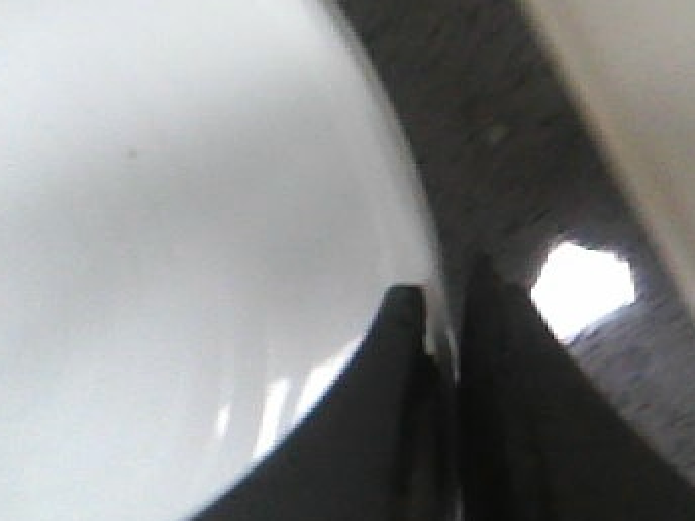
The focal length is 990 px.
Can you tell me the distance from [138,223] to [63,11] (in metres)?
0.035

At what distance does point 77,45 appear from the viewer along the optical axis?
15.5cm

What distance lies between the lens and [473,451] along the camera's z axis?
0.102 meters

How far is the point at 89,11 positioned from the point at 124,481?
3.04 inches

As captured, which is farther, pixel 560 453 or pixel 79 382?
pixel 79 382

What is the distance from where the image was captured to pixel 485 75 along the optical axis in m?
0.186

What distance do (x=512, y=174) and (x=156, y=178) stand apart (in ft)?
0.226

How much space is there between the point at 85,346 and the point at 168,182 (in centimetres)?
3.1

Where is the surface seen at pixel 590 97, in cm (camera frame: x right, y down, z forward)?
(4.4, -2.9, 17.3)

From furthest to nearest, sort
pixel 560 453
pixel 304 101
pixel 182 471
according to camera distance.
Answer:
pixel 182 471
pixel 304 101
pixel 560 453

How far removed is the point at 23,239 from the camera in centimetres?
16.7

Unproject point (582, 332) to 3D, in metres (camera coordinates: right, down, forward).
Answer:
(0.046, 0.014, 0.195)

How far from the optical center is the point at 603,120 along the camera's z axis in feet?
0.569

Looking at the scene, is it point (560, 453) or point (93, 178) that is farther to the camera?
point (93, 178)

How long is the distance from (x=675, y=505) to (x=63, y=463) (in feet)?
0.421

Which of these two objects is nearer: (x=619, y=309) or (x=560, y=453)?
(x=560, y=453)

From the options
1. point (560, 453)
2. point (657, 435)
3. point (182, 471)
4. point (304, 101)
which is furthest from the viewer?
point (657, 435)

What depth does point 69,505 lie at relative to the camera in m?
0.180

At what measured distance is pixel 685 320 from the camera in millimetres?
188

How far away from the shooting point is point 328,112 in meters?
0.152

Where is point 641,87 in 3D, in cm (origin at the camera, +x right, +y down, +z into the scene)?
(5.4, -3.1, 17.6)

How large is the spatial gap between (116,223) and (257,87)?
3.2 cm

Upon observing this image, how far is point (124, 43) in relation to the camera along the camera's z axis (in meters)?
0.154
